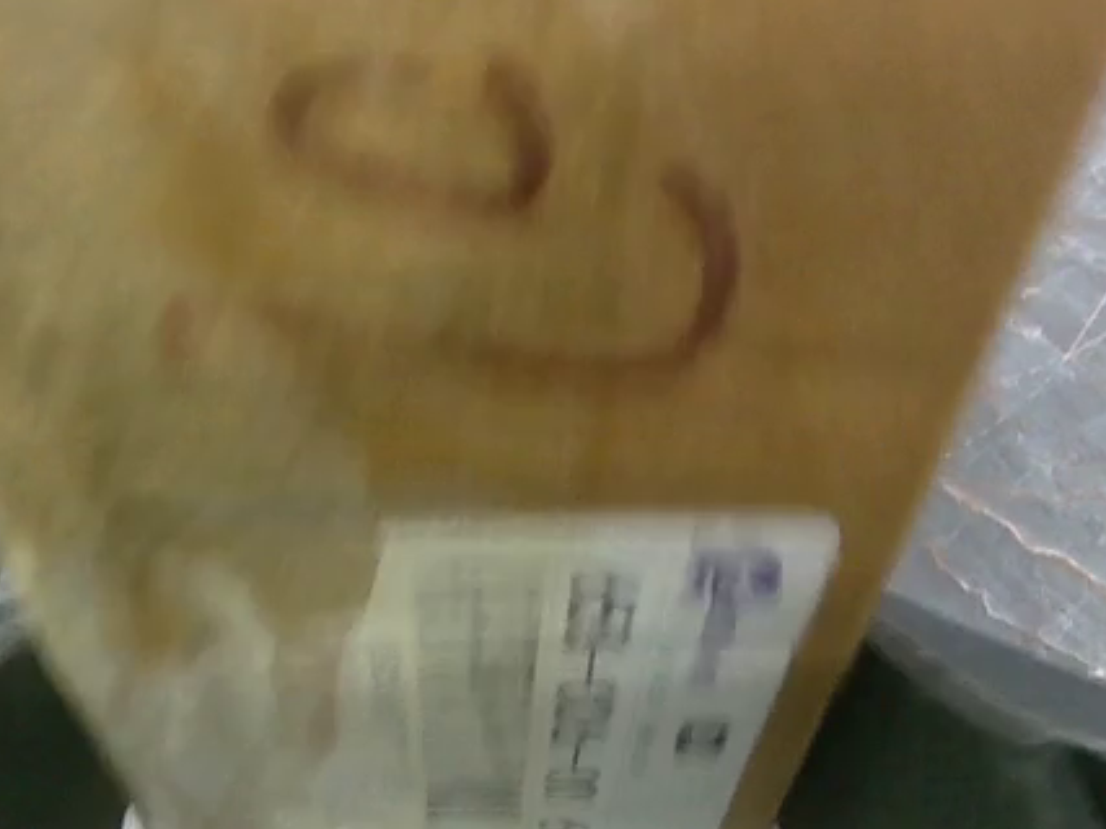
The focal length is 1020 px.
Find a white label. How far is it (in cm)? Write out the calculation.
Location: (560, 685)
Endpoints: (344, 677), (770, 706)
Size in the image = √((770 - 344)² + (706 - 677)²) = 427 px
Actual size ≈ 3.7 cm
Distance = focal length × actual size / size in the image = 1020 × 3.7 / 427 = 8.8 cm
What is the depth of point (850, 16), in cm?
5.1
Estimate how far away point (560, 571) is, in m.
0.07
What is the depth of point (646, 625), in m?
0.08
